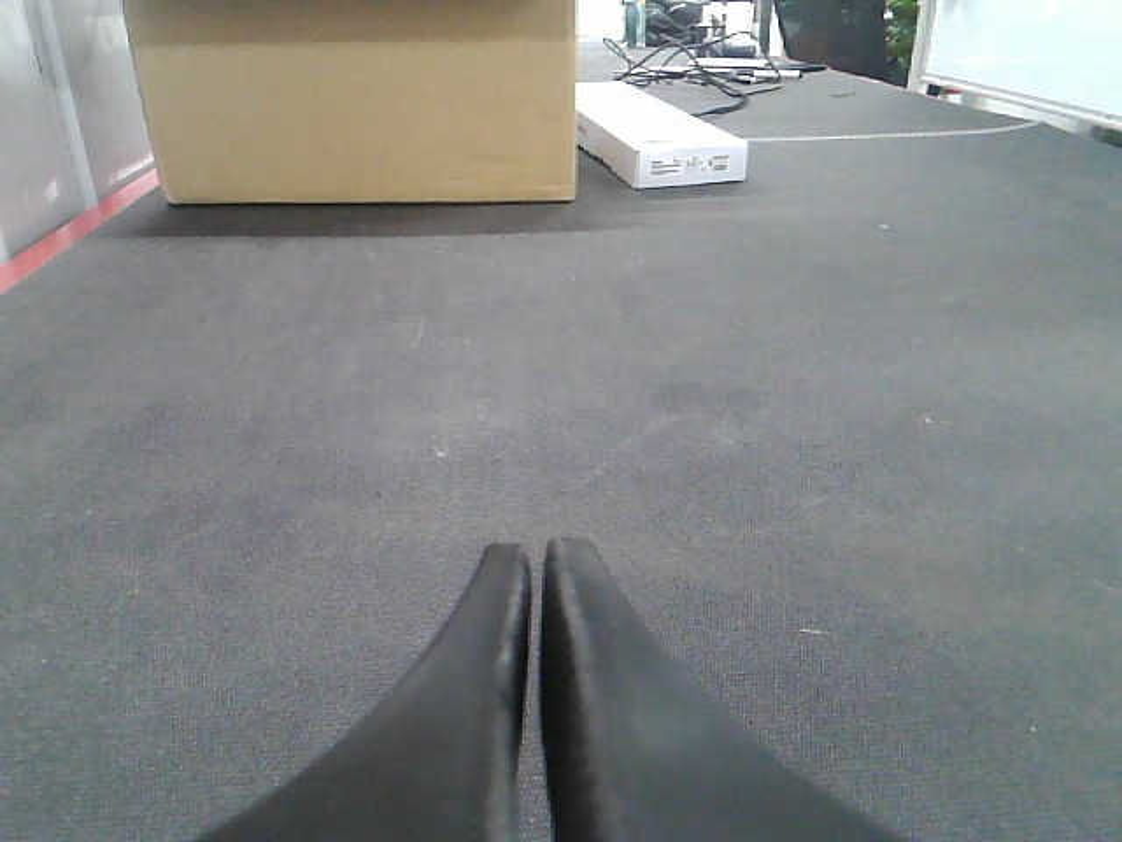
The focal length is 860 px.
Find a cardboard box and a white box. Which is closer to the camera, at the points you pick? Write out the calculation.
Cardboard box: at (277, 100), depth ≈ 80.0 cm
White box: at (653, 144), depth ≈ 102.2 cm
Depths: 80.0 < 102.2
Answer: cardboard box
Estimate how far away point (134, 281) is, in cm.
71.2
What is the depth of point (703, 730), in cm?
7.7
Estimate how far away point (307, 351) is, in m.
0.611
